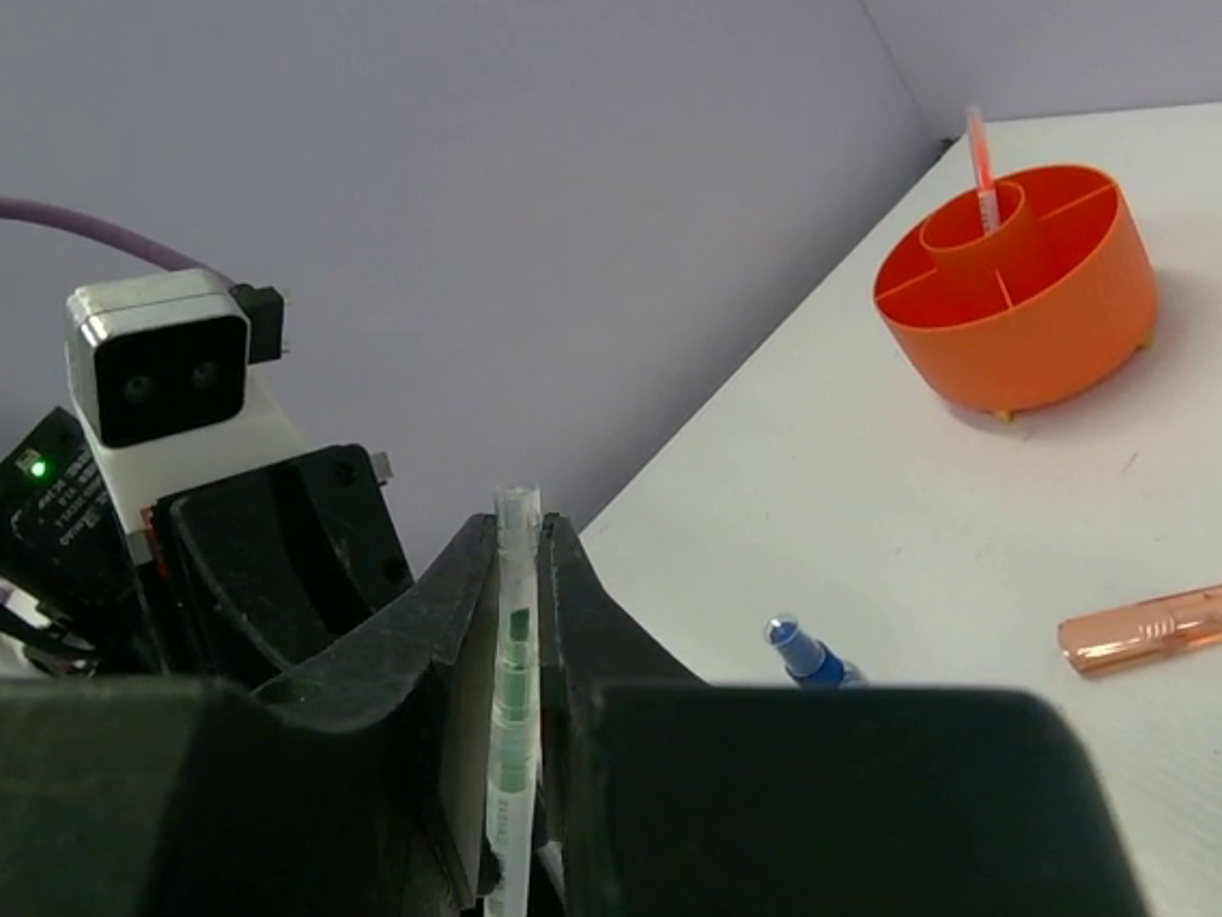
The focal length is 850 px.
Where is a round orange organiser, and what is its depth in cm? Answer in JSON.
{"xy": [1018, 315], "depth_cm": 47.0}
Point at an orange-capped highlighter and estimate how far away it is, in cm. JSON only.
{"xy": [1162, 627], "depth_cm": 38.5}
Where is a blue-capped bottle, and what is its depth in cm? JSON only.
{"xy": [814, 666], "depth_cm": 37.7}
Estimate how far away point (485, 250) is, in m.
0.736
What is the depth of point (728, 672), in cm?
55.1
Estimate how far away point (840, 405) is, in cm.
66.6
